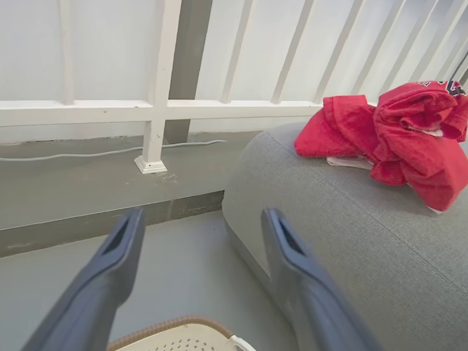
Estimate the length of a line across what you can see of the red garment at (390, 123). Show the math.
Real size ~ 19.6 cm
Edges: (327, 98), (463, 152)
Size in the image = sqrt((463 - 327)**2 + (152 - 98)**2) = 146 px
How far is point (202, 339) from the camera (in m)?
0.431
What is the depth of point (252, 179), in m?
0.557
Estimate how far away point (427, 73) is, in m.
1.218
